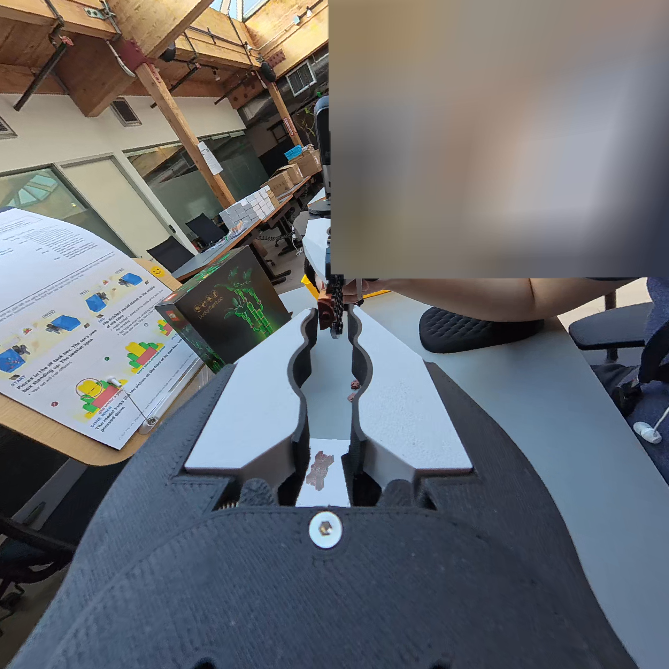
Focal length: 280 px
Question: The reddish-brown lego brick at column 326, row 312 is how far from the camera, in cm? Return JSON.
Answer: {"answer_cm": 14.8}

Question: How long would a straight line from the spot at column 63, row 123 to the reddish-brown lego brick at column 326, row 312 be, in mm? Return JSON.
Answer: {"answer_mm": 5986}

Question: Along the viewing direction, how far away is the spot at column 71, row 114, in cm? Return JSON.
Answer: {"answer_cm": 396.3}

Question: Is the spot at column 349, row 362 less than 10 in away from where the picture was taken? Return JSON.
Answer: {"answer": false}

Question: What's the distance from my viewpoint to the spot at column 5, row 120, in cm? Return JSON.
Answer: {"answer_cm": 330.3}

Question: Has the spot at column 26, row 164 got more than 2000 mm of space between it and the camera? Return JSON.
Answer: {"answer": true}

